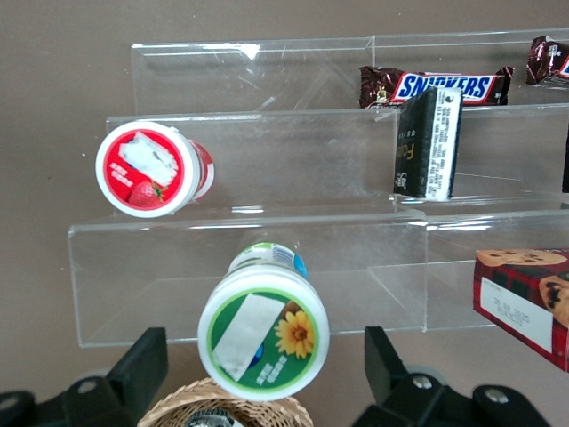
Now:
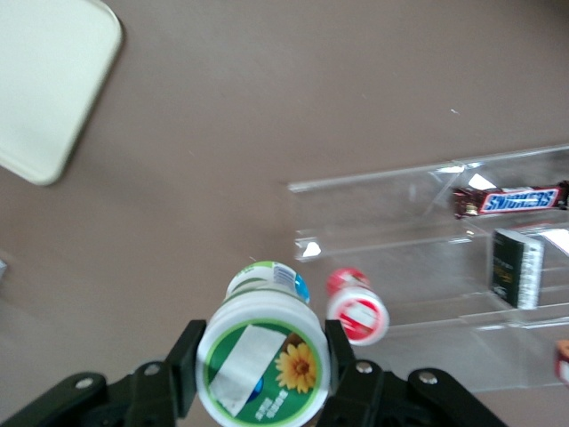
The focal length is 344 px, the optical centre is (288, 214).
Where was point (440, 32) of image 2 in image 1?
out of view
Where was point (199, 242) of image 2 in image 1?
[6, 122]
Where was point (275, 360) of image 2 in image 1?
moved
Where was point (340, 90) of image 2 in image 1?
out of view
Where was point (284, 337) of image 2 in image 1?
moved
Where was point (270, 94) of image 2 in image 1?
out of view
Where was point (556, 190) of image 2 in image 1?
[492, 77]
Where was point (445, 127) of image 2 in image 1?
out of view
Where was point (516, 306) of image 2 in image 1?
[423, 195]
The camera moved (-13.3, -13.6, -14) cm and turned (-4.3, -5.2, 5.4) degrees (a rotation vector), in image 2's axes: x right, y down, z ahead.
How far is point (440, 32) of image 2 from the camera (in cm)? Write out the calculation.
Same point in image 1: out of view, so can't triangulate
Depth ~ 44.5 cm
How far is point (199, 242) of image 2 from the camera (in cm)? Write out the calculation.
Same point in image 1: (6, 122)
Lens distortion: small
Corrected for the turn = (6, 122) rotated by (4.3, 5.2, -5.4) degrees = (42, 126)
Shift in x = 42 - 199 = -157 px
Pixels from centre = 42 - 288 = -246 px
Depth = (focal length * move right - pixels from centre * move ahead) / shift = (344 * (-13.3) - (-246) * (-14)) / (-157) = (-4575.2 - 3444) / (-157) = -8019.2 / (-157) = 51.1 cm
